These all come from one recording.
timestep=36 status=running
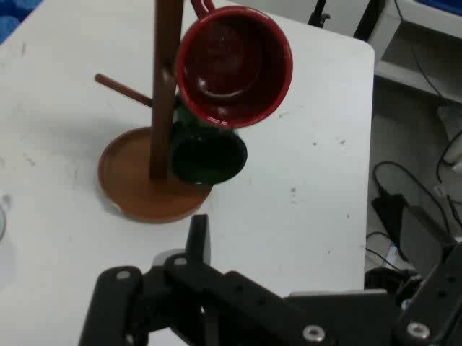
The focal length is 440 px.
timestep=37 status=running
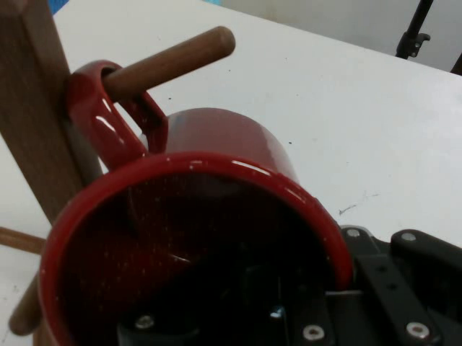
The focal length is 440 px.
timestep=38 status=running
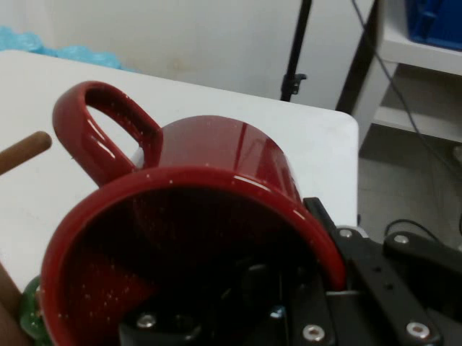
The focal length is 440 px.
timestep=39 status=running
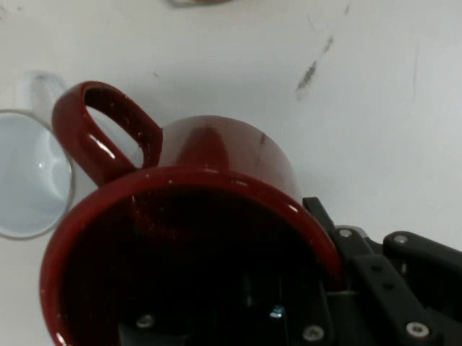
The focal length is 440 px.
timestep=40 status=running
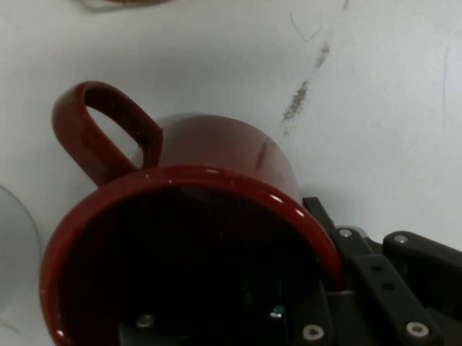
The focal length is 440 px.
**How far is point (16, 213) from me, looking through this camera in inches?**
9.7 in

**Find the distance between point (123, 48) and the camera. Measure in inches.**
8.7 in

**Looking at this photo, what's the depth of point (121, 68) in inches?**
8.8 in

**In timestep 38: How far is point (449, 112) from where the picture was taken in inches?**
46.1 in

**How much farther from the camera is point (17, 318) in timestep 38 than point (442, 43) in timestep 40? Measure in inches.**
3.6 in

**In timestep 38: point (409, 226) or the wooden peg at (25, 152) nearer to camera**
The wooden peg at (25, 152)

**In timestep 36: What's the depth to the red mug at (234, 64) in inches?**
16.8 in

